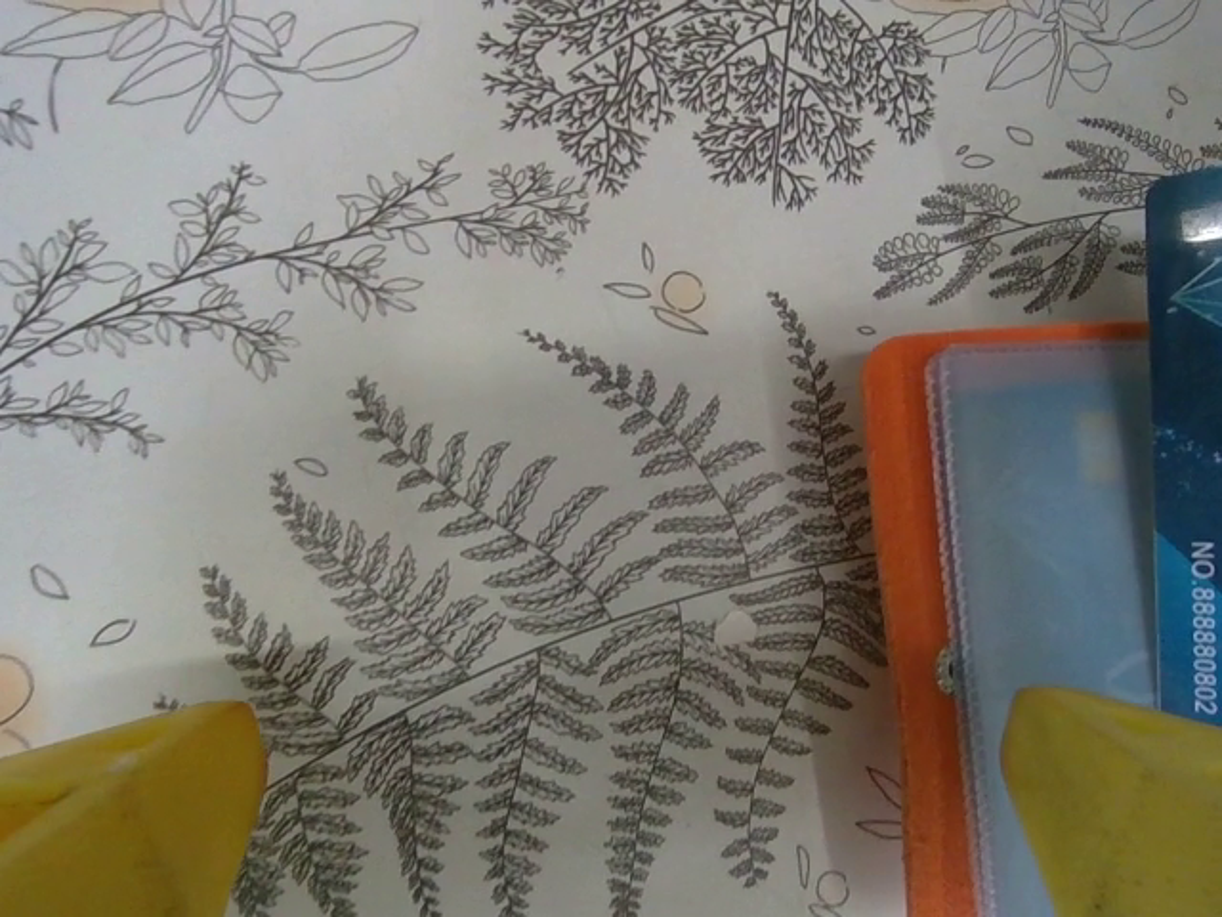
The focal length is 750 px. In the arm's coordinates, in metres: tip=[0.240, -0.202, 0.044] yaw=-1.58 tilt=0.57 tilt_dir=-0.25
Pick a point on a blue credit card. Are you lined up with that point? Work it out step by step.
Blue credit card: at (1186, 201)
Spot straight below the gripper: (603, 685)
Gap right in the picture: about 0.080 m
Gap up in the picture: about 0.072 m
Picture right, in the arm's axes = (cos(yaw), sin(yaw)) = (cos(-1.58), sin(-1.58)) = (-0.009, -1.000)
Picture up, in the arm's axes = (-sin(yaw), cos(yaw)) = (1.000, -0.009)
Move = gap right * picture right + gap up * picture up = 0.080 * (-0.009, -1.000) + 0.072 * (1.000, -0.009) = (0.071, -0.081) m
New position = tip + move = (0.240, -0.202) + (0.071, -0.081) = (0.311, -0.283) m
Length of the move = sqrt(0.071^2 + (-0.081)^2) = 0.108 m
Lined up (within 0.02 m)? 0.108 >= 0.02, so no
